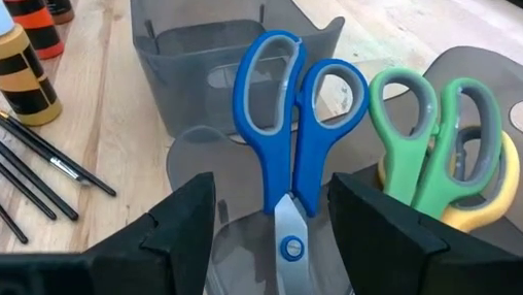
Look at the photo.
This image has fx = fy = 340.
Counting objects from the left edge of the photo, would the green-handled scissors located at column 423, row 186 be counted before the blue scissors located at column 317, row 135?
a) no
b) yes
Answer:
a) no
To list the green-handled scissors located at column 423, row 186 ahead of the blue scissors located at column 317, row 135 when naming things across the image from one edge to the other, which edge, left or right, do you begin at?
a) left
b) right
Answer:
b) right
